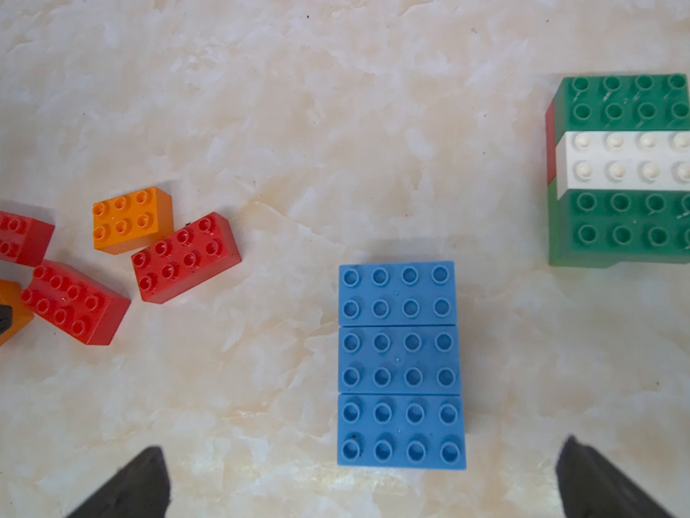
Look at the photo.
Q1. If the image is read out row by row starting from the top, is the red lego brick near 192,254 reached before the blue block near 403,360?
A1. Yes.

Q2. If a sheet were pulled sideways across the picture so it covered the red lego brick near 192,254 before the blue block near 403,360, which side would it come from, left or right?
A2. Left.

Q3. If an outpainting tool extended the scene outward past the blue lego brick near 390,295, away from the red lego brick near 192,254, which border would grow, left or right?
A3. Right.

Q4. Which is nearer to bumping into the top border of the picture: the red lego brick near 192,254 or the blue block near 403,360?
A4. The red lego brick.

